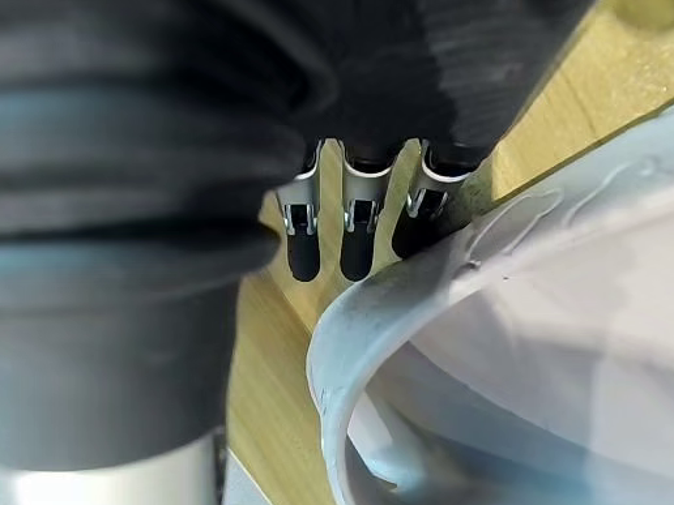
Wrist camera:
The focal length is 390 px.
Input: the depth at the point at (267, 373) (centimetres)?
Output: 19.9 cm
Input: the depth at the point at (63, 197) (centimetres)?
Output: 3.8 cm
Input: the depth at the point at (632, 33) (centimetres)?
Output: 10.8 cm
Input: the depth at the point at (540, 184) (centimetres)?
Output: 10.5 cm
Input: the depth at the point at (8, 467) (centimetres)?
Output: 4.2 cm
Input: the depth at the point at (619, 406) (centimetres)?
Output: 12.2 cm
